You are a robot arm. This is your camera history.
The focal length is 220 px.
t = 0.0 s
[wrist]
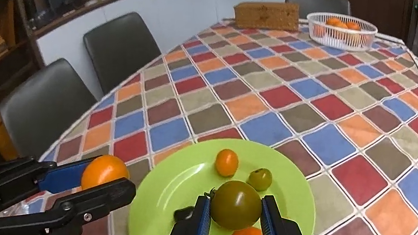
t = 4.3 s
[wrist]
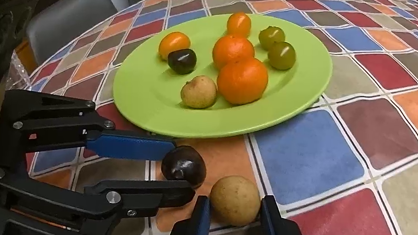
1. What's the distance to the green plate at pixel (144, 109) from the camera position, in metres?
0.170 m
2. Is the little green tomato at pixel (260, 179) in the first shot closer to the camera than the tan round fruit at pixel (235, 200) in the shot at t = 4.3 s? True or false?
False
